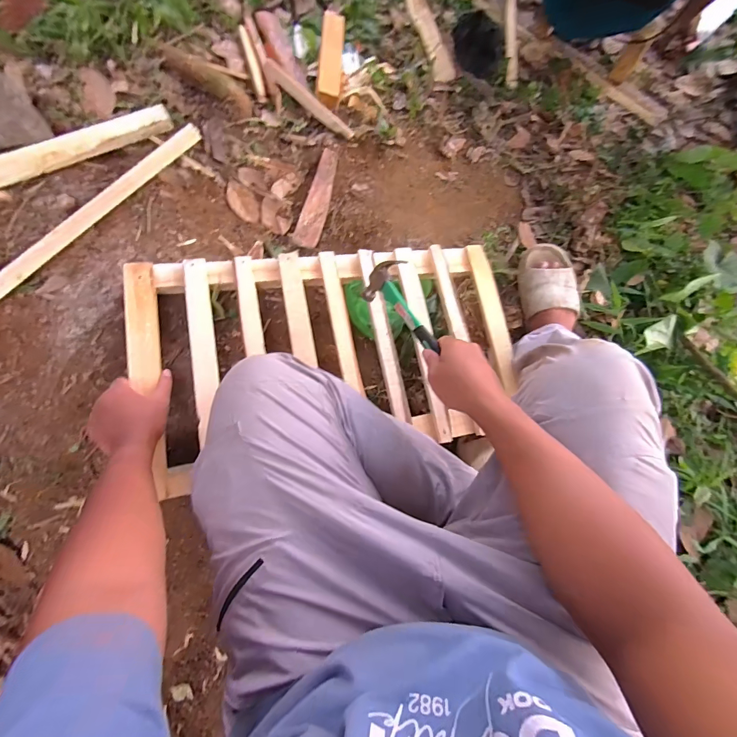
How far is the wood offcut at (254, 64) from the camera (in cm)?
98.8
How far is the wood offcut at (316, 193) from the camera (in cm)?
91.2
